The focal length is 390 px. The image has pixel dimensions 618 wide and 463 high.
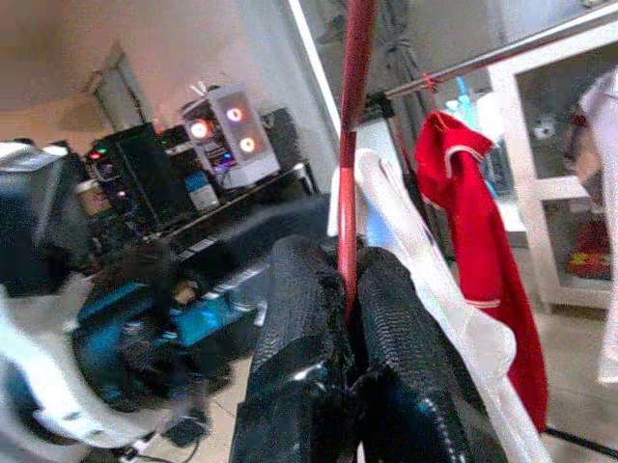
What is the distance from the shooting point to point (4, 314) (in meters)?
0.122

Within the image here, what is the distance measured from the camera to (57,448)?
0.152 metres

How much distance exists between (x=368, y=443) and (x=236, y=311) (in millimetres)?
84

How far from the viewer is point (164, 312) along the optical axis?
143 mm

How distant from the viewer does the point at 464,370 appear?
61mm

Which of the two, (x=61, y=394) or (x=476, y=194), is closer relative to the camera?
(x=61, y=394)

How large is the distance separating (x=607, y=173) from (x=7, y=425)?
2.542 feet

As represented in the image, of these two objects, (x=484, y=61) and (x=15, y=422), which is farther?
(x=484, y=61)

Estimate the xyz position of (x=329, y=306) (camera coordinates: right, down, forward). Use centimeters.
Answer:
(0.3, 1.4, 6.6)

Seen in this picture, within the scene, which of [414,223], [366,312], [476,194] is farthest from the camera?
[476,194]

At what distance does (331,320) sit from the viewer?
0.206 feet

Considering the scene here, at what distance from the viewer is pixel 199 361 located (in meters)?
0.146

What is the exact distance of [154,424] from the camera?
0.156 metres

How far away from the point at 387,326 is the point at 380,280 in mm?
14

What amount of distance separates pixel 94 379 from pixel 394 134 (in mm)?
720

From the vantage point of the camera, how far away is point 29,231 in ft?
0.390

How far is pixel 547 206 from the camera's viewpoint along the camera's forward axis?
1.040 m

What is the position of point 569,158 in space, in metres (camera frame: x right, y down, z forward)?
(0.477, -0.124, 0.711)

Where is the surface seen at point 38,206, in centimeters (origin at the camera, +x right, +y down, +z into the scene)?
(-8.4, -0.6, 12.0)

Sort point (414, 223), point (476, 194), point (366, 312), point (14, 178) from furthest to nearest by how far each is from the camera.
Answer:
point (476, 194)
point (414, 223)
point (14, 178)
point (366, 312)

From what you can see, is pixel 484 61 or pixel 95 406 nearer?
pixel 95 406

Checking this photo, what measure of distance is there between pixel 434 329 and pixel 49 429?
0.156 metres
